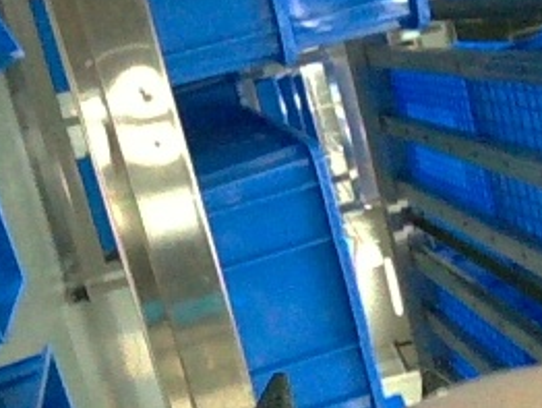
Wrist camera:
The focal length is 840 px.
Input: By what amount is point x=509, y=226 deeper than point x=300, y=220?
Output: Approx. 0.463 meters.
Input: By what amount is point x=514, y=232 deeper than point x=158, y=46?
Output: Approx. 0.530 meters.
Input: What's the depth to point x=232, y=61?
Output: Approx. 0.875 meters.
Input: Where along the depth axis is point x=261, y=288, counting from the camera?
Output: Approx. 0.963 meters.
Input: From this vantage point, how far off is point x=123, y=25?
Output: Approx. 0.850 meters.
